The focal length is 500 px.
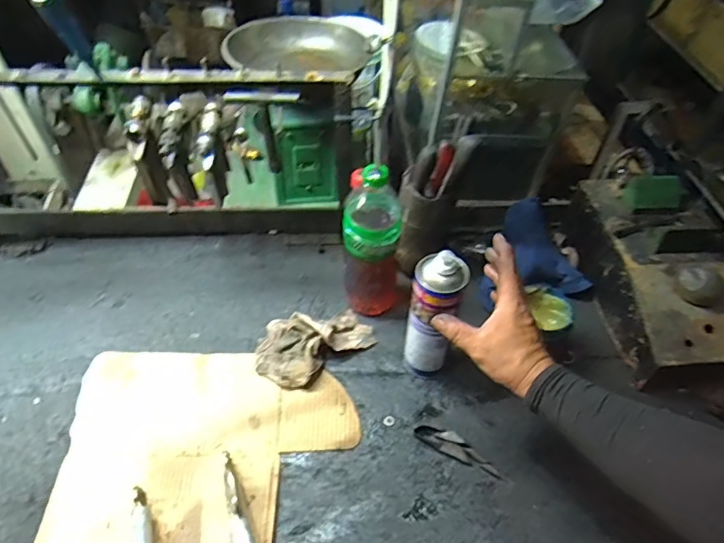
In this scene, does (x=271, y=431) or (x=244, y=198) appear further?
(x=244, y=198)

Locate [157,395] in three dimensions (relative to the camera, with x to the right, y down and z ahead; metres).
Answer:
(-0.279, 0.170, 0.695)

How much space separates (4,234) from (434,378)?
2.465 ft

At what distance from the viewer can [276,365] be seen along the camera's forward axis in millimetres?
714

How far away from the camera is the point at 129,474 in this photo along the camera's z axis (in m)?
0.64

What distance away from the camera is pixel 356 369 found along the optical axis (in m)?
0.75

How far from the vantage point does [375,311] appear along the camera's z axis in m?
0.81

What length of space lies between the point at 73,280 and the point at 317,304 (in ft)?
1.34

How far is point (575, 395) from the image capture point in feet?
1.68

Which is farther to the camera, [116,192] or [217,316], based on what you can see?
[116,192]

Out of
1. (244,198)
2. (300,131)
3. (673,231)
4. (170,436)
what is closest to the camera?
(170,436)

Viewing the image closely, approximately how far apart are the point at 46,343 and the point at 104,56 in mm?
621

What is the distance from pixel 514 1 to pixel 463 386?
21.87 inches

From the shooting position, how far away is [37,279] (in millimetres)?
841

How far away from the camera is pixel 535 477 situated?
655 mm

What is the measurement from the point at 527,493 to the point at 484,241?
0.42m

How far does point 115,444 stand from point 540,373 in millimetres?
538

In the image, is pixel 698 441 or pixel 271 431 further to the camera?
pixel 271 431

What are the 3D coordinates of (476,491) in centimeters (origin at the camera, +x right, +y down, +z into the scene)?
(14.8, 28.2, 64.1)

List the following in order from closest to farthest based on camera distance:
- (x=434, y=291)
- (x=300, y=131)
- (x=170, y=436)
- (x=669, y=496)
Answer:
(x=669, y=496)
(x=434, y=291)
(x=170, y=436)
(x=300, y=131)

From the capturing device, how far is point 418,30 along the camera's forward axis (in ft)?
3.61

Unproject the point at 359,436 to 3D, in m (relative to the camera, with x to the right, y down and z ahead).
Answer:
(-0.004, 0.223, 0.679)

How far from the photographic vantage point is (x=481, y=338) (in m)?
0.54
